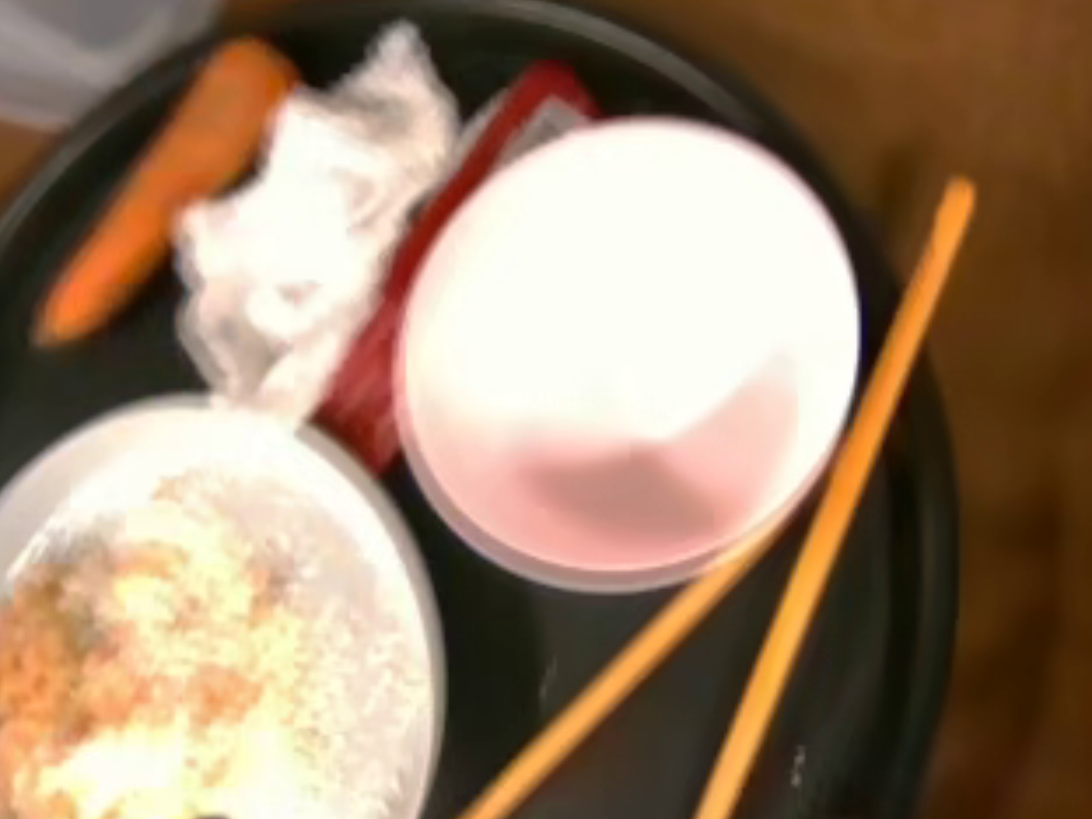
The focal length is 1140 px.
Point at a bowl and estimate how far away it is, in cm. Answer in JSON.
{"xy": [631, 330], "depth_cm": 34.2}
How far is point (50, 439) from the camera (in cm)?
40.8
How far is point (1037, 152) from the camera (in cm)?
32.0
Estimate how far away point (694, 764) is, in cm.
31.4
